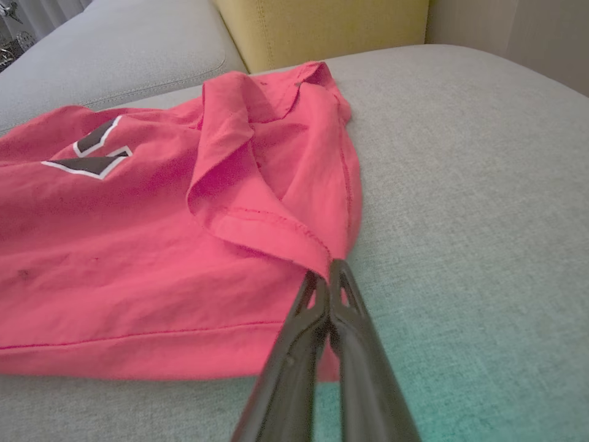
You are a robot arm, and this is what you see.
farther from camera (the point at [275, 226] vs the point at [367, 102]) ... point at [367, 102]
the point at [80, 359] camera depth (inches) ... 5
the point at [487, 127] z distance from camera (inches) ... 8
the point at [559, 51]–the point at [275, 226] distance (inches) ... 23
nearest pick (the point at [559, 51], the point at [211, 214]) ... point at [211, 214]
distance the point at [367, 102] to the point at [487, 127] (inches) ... 4
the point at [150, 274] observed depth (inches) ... 6
